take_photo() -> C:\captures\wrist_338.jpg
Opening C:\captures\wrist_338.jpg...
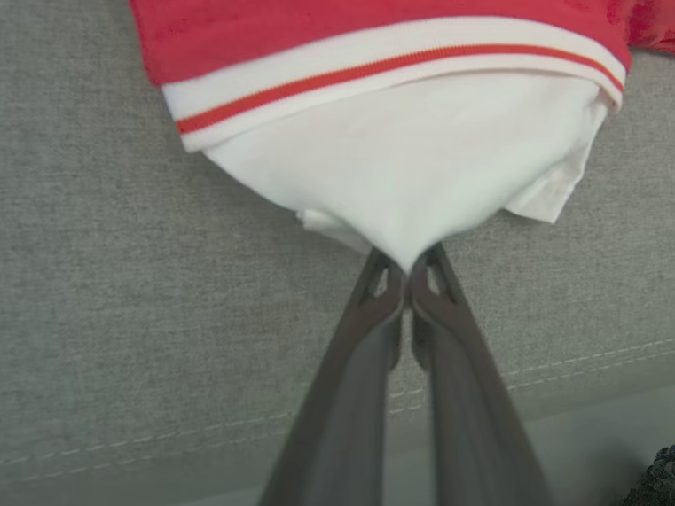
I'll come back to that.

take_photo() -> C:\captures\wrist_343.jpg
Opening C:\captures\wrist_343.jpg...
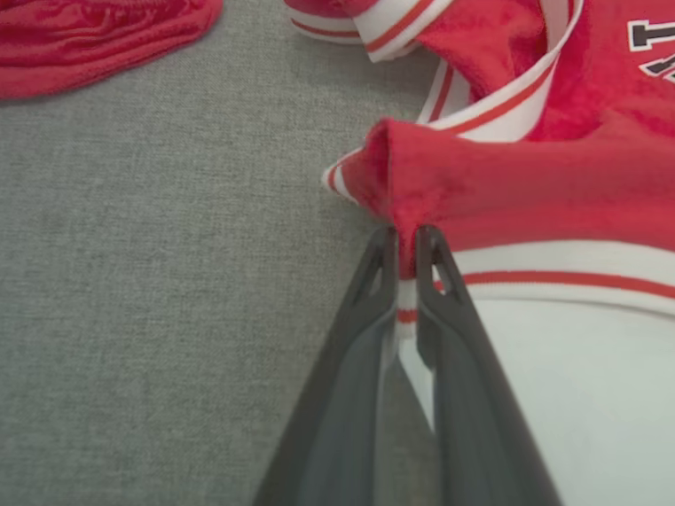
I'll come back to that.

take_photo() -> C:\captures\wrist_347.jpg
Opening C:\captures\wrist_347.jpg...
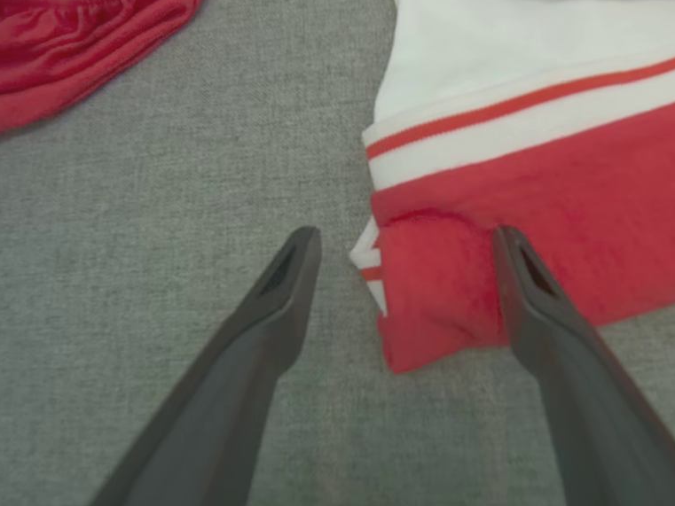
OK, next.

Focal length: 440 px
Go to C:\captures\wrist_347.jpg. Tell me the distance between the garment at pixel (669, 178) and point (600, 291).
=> 3.3 cm
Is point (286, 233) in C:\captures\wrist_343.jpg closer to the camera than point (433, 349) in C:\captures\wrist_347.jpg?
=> no
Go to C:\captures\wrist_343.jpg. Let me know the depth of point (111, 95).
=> 16.8 cm
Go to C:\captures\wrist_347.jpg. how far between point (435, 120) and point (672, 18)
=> 7.5 cm
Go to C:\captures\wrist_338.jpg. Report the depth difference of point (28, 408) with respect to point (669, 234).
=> -3.3 cm
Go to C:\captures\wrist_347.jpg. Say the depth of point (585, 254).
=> 10.1 cm
